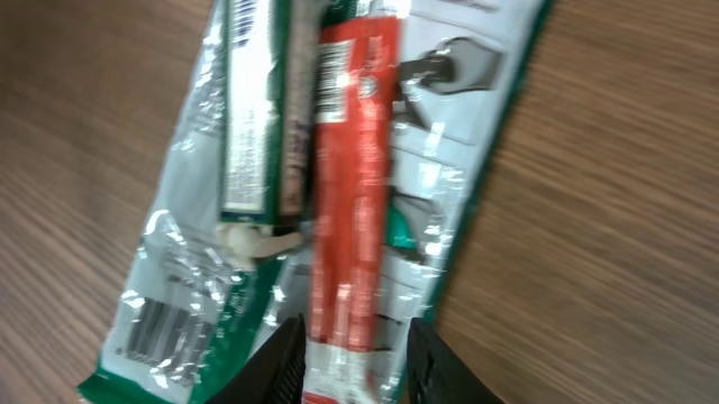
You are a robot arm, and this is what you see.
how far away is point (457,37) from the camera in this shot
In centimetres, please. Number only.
13.0
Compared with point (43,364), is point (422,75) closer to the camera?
Yep.
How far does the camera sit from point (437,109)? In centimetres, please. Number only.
13.2
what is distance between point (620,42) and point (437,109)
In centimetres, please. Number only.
6.9
